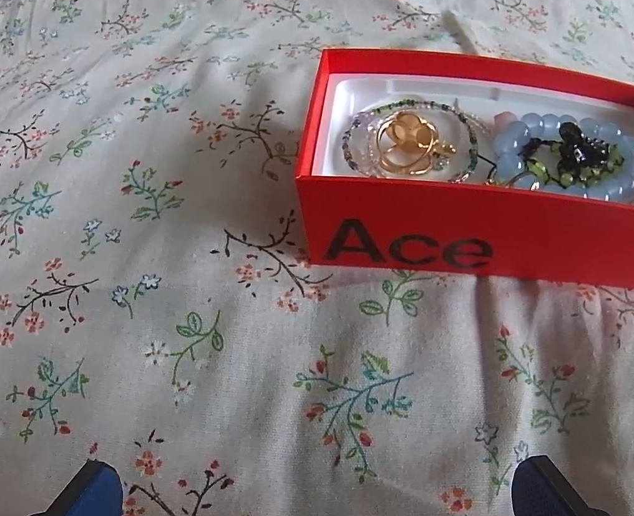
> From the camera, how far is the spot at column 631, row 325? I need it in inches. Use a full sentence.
The spot at column 631, row 325 appears at a camera distance of 6.8 inches.
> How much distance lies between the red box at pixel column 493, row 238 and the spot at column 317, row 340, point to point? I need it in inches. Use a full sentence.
distance from the red box at pixel column 493, row 238 to the spot at column 317, row 340 is roughly 3.3 inches
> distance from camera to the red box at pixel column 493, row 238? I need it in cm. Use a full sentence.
From where the picture was taken, the red box at pixel column 493, row 238 is about 17.7 centimetres away.
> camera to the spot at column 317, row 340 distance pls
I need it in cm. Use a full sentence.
In camera coordinates, the spot at column 317, row 340 has a depth of 18.7 centimetres.
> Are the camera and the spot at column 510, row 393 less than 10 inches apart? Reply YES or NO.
YES
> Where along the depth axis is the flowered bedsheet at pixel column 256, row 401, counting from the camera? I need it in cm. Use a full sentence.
The flowered bedsheet at pixel column 256, row 401 appears at a camera distance of 17.2 centimetres.
